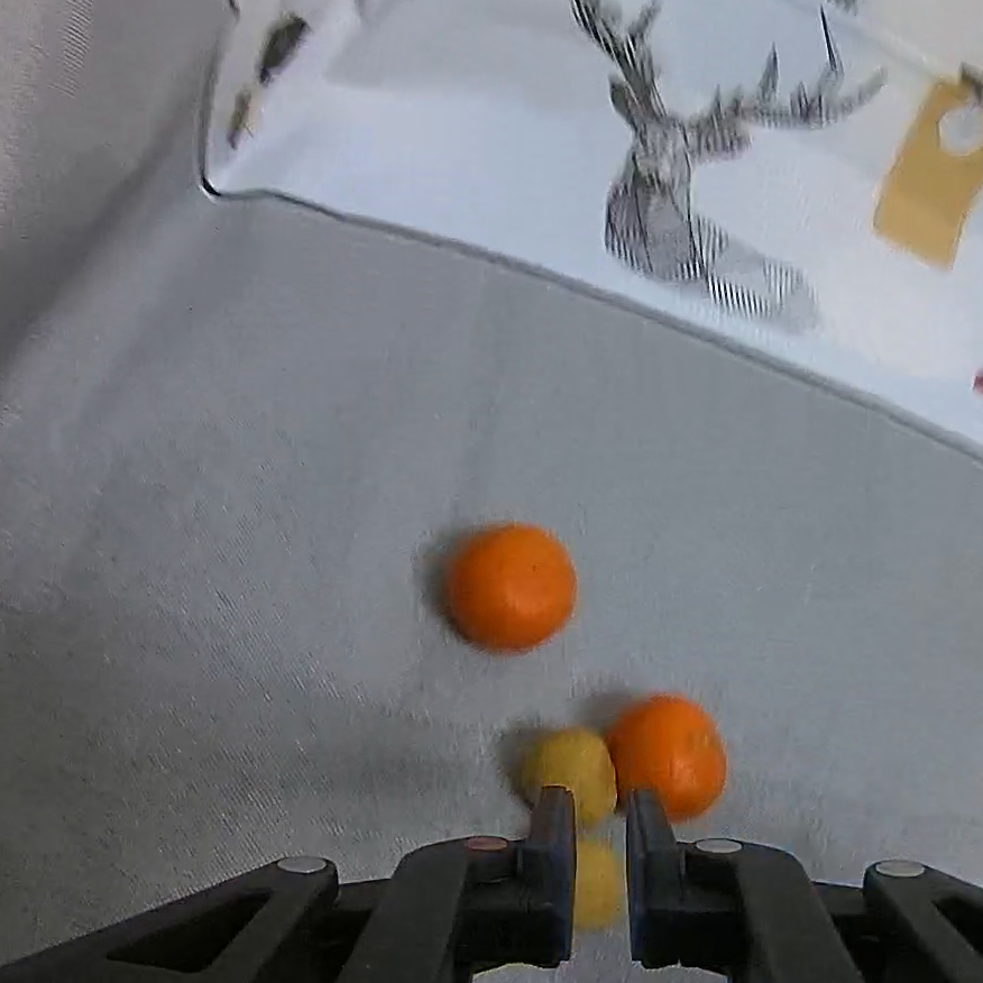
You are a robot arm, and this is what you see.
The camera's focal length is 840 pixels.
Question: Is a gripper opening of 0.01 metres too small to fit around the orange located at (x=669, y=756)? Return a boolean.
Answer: True

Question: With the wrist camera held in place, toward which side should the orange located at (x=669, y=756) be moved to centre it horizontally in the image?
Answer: left

